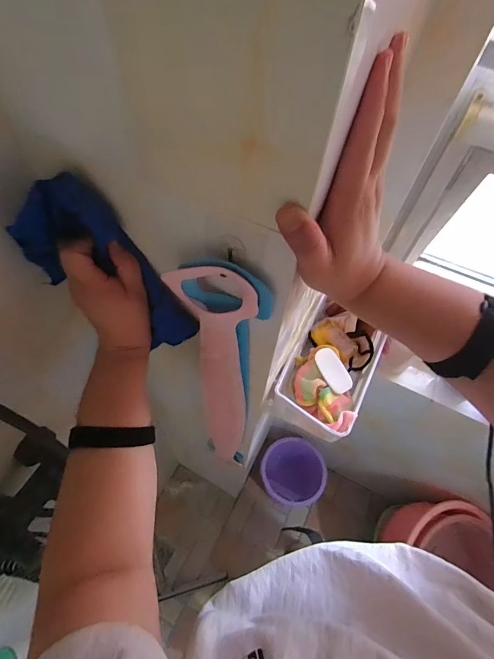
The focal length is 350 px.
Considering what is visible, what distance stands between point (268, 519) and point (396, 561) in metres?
1.304

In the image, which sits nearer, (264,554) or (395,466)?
(395,466)

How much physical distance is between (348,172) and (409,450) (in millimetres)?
1118

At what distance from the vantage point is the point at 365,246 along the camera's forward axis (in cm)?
27.9

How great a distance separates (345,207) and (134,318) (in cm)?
25.2

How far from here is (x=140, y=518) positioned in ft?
1.213

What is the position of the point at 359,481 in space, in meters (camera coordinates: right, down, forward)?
(0.549, 0.738, 1.681)

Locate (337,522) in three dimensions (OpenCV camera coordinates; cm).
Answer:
(41.9, 89.2, 159.8)

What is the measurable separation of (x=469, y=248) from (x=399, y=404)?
707mm

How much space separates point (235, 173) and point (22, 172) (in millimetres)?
271

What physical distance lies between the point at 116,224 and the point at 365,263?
0.817 ft

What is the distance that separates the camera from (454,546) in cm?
122.3

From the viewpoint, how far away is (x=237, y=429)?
65.0 cm

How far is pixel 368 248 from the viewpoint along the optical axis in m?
0.282

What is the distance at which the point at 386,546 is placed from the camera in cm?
46.6

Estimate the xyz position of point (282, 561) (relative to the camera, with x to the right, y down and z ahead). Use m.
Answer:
(0.047, 0.309, 0.461)

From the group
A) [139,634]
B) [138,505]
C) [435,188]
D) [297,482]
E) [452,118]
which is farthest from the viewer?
[297,482]

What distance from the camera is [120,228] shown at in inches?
14.18

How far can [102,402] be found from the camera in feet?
1.291

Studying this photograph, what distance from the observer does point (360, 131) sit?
226 mm

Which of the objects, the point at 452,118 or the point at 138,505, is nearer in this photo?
the point at 138,505

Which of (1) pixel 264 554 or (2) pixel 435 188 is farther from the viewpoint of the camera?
(1) pixel 264 554

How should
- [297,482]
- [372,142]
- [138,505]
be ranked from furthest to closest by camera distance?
[297,482] → [138,505] → [372,142]
